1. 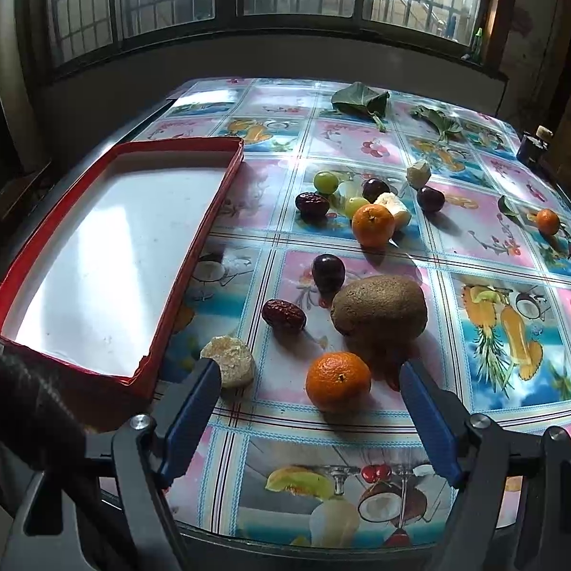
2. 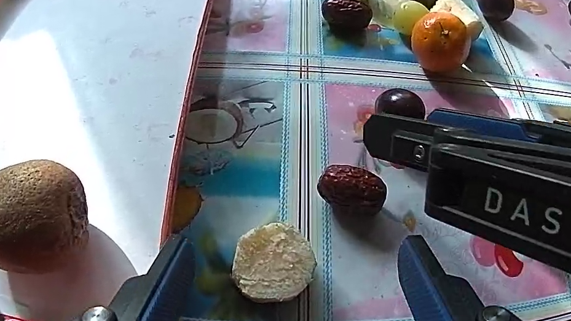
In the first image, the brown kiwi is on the right.
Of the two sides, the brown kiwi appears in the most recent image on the left.
